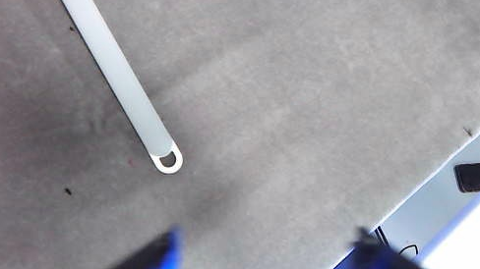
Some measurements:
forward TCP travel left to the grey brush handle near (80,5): 21.0cm
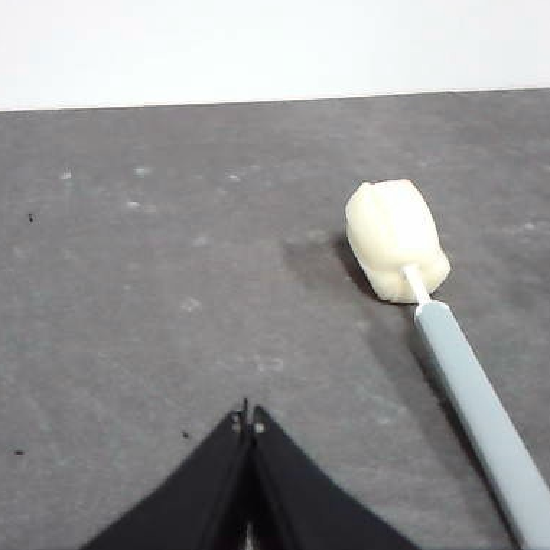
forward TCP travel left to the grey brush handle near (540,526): 8.7cm
